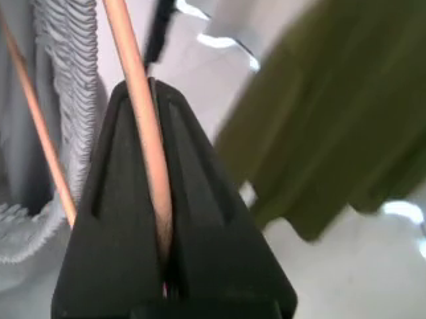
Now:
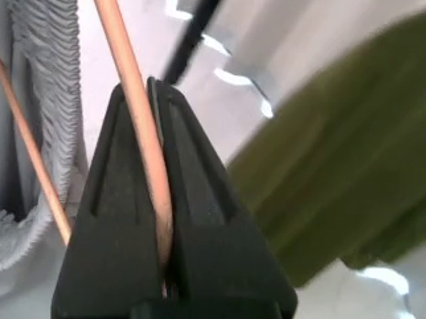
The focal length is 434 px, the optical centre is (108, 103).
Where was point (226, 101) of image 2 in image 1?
[212, 65]
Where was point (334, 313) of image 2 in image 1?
[354, 254]
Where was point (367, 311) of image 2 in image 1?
[386, 247]
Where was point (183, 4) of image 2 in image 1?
out of view
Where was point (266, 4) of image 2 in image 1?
out of view
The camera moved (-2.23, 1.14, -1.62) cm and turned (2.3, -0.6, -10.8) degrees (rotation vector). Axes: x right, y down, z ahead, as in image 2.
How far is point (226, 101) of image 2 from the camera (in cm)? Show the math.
Same point in image 1: (212, 65)
Lens distortion: small
With the camera's turn undone = (212, 65) rotated by (-2.3, 0.6, 10.8) degrees = (220, 103)
Shift in x = 220 - 226 = -6 px, too small to triangulate
Depth by eye ≈ 164.0 cm
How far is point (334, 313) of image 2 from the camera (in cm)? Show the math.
Same point in image 1: (354, 254)
Lens distortion: small
With the camera's turn undone = (354, 254) rotated by (-2.3, 0.6, 10.8) degrees = (329, 320)
Shift in y = 320 - 313 = 7 px, too small to triangulate
Depth by eye ≈ 120.9 cm
